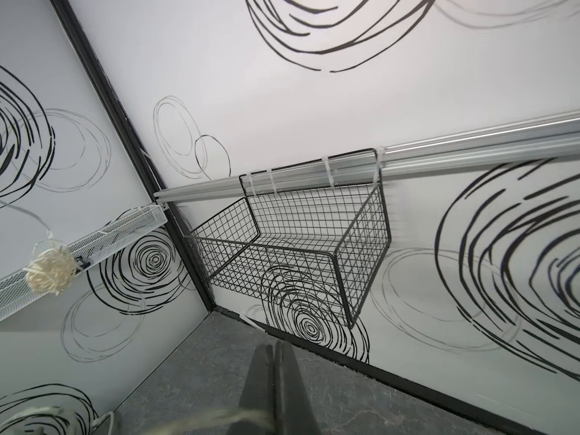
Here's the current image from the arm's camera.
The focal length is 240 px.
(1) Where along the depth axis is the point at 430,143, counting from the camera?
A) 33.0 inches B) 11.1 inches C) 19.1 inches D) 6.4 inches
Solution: B) 11.1 inches
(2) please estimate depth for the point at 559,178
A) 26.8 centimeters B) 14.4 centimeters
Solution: A) 26.8 centimeters
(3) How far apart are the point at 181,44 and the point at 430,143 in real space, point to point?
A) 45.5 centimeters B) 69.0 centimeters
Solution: A) 45.5 centimeters
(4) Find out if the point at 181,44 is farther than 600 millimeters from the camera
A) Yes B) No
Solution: B) No
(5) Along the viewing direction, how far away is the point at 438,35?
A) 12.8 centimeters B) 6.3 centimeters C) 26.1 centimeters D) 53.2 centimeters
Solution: C) 26.1 centimeters
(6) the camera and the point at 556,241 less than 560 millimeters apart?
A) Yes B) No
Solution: A) Yes
